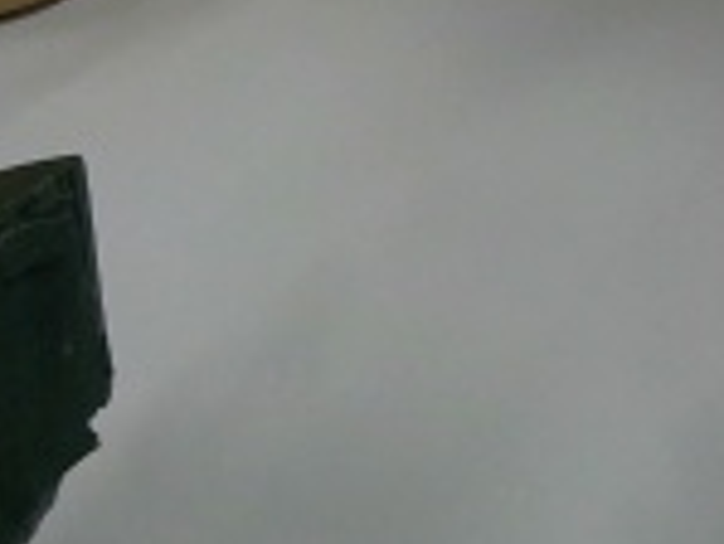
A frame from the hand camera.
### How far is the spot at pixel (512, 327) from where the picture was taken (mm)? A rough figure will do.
209mm

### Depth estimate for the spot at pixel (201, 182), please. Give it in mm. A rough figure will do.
236mm

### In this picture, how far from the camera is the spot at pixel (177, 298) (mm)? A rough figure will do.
216mm

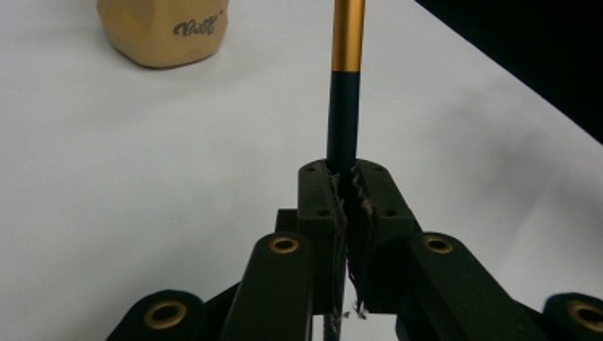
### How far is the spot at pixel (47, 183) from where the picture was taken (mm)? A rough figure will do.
171mm

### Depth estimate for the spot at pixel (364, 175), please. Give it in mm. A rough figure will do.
82mm

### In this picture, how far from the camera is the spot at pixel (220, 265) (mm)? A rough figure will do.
176mm

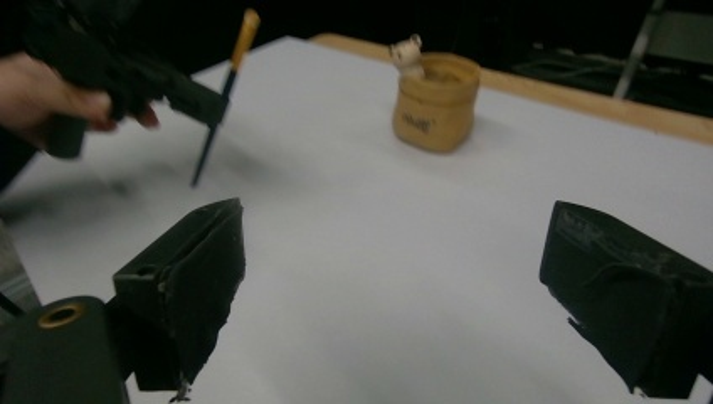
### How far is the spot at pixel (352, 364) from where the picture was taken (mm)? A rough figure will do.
227mm

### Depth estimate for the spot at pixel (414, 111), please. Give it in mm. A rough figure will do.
362mm

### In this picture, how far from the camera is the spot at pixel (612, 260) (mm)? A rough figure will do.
71mm

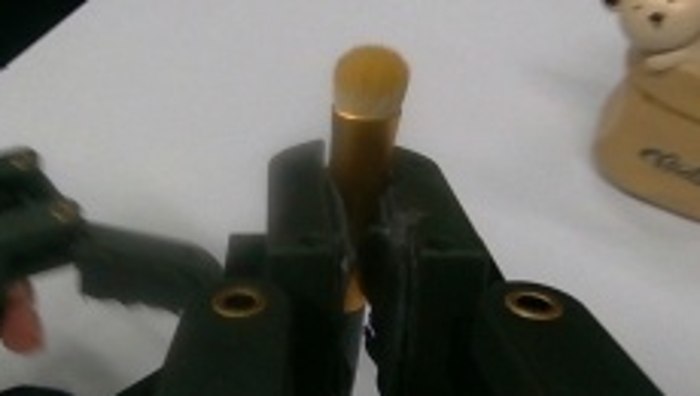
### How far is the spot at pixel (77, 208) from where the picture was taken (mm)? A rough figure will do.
171mm

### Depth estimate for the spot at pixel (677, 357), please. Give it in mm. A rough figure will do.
254mm

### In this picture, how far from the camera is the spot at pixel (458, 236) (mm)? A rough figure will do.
81mm

